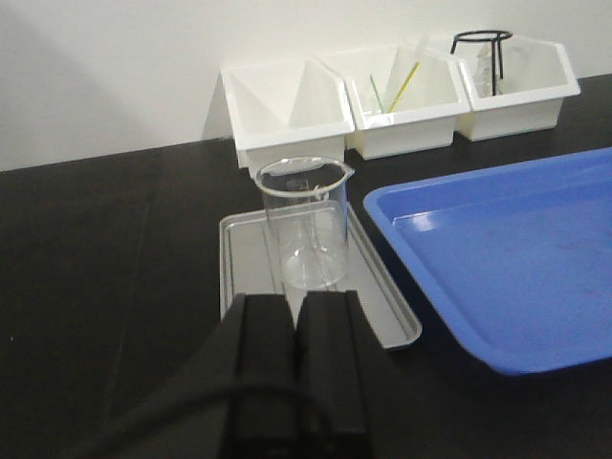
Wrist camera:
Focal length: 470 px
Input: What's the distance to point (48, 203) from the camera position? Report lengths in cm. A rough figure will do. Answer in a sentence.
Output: The distance from the camera to point (48, 203) is 64cm.
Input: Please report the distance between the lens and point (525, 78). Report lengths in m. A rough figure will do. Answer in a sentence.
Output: Point (525, 78) lies at roughly 0.72m from the camera.
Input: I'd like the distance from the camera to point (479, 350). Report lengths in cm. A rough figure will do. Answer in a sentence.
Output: In camera coordinates, point (479, 350) has a depth of 29cm.
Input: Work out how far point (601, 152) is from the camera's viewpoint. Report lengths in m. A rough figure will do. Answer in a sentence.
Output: The camera sees point (601, 152) at a depth of 0.52m.
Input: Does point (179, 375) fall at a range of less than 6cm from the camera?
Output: no
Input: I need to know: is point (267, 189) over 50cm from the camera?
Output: no
